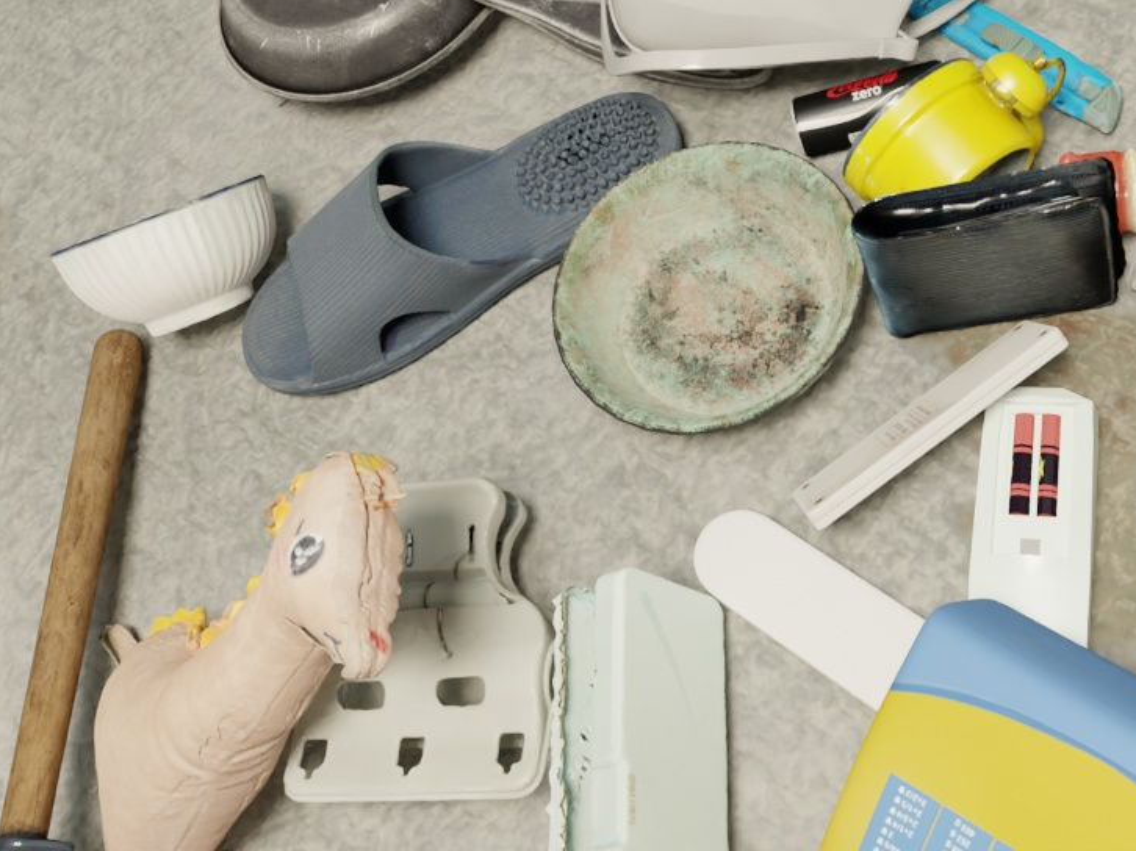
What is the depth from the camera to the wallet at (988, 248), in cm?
64.2
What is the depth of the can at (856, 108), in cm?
73.1
